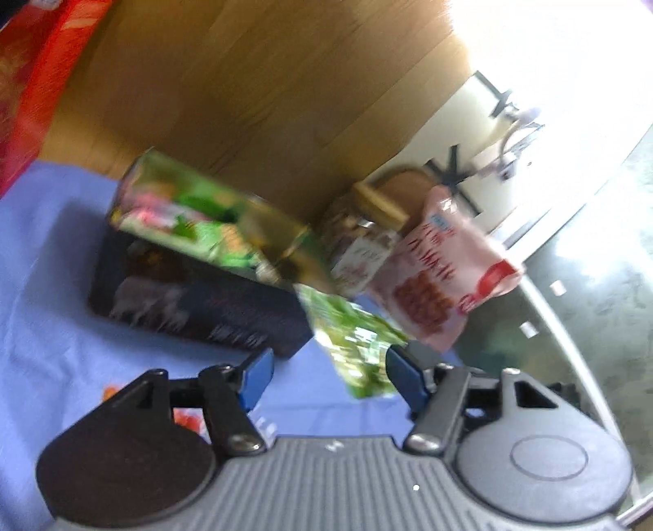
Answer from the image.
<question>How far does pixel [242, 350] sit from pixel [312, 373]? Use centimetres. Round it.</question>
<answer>It's about 8 centimetres.</answer>
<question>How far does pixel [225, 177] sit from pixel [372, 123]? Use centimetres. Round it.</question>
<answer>It's about 20 centimetres.</answer>
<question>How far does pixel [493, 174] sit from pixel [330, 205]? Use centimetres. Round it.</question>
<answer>It's about 31 centimetres.</answer>
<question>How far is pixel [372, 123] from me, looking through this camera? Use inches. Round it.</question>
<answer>Estimated at 14 inches.</answer>
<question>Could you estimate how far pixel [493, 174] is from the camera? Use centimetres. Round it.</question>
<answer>The depth is 47 centimetres.</answer>
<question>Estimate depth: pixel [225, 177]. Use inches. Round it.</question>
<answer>Depth: 14 inches.</answer>
